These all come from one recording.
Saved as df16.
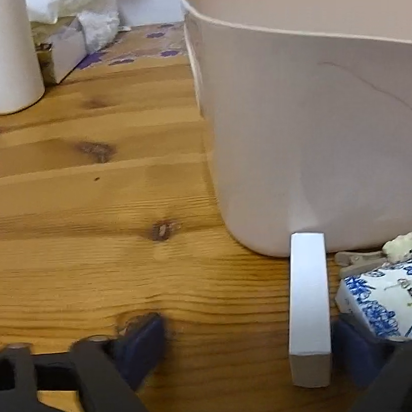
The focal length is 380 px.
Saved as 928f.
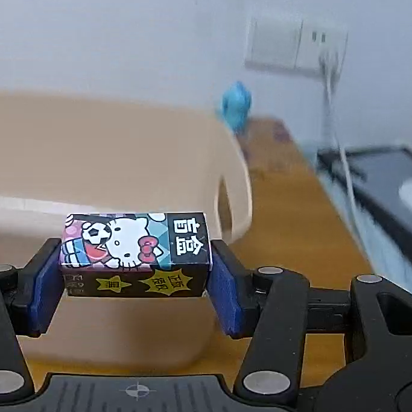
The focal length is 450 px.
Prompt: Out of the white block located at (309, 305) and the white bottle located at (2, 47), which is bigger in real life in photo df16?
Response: the white bottle

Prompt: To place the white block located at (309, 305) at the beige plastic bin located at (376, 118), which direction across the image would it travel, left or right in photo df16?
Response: right

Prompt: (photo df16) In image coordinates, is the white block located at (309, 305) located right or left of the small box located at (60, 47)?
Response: right

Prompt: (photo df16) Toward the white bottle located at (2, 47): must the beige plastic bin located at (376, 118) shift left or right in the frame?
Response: left

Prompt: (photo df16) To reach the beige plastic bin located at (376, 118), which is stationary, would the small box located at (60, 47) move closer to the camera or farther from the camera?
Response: closer

